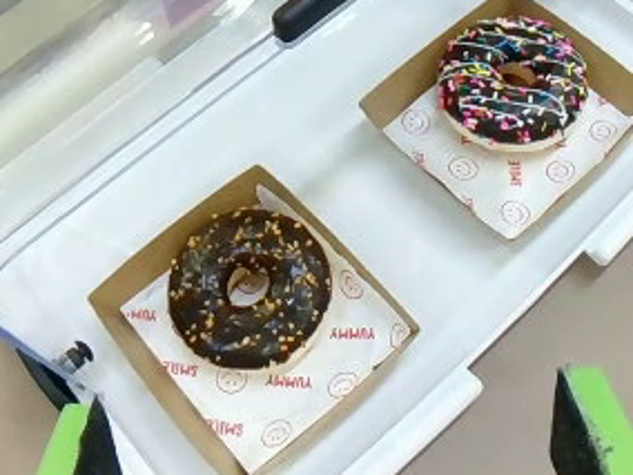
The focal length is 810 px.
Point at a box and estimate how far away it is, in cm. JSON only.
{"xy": [145, 266], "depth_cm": 46.2}
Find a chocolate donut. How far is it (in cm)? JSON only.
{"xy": [250, 239], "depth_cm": 44.3}
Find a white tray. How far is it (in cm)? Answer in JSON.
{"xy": [284, 112], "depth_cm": 52.6}
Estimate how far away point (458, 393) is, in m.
0.41
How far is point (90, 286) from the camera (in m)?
0.47
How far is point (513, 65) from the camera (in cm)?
48.3
